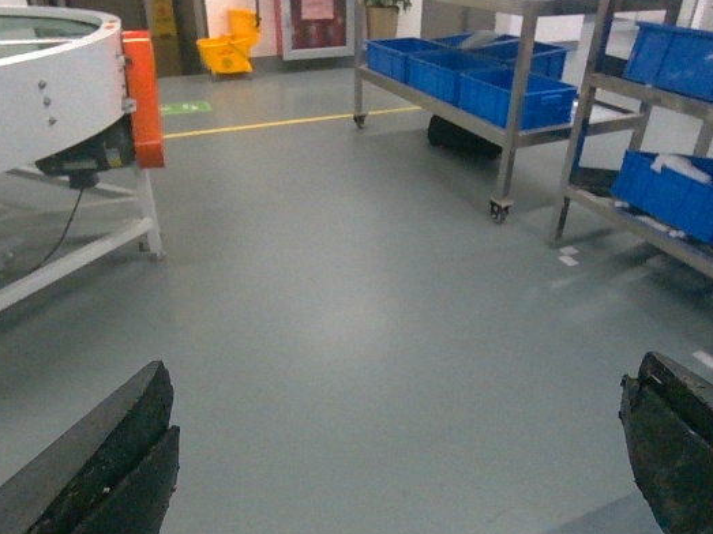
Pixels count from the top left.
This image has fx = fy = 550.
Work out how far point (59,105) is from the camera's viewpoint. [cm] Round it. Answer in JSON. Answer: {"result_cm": 138}
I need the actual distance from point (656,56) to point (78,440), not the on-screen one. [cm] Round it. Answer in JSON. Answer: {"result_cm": 204}
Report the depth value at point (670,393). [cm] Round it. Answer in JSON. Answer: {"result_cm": 9}
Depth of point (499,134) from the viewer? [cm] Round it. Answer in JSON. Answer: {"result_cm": 227}
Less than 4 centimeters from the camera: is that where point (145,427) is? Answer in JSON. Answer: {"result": false}
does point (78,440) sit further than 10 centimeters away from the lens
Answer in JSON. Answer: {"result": false}
